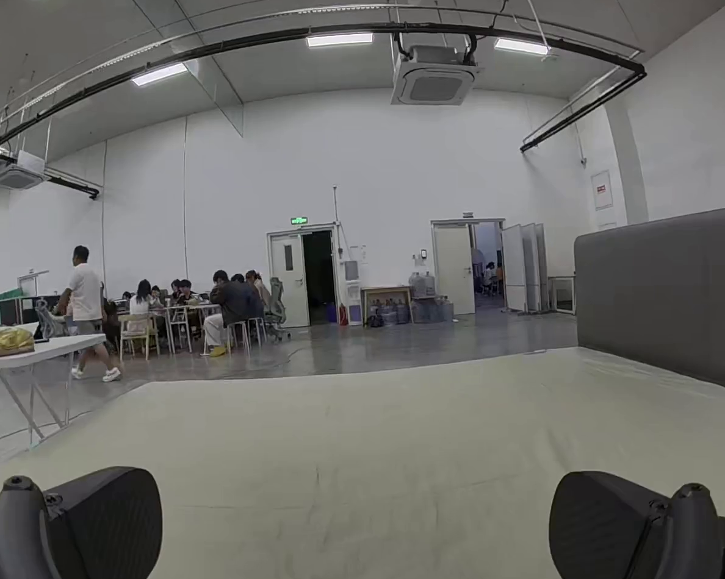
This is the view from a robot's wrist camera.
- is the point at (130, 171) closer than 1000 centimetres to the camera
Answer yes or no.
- yes
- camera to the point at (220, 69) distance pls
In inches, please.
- 223.6 inches
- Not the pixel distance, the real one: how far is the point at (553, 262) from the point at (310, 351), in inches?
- 245.8 inches
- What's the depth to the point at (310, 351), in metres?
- 4.772 metres
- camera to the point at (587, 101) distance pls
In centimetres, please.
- 649.4 centimetres
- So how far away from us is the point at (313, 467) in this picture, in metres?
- 0.627 metres
